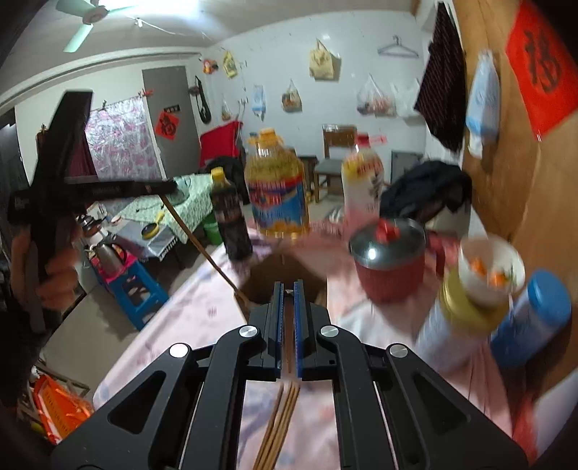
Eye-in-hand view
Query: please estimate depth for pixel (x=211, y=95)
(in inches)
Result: 100.0in.
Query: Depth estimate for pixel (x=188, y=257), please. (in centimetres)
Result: 191.1cm.
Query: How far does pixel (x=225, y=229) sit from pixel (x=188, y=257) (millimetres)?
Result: 1553mm.
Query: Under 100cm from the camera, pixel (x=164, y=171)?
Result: No.
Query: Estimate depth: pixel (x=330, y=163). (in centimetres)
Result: 230.9cm.
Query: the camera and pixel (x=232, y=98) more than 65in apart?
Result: Yes.
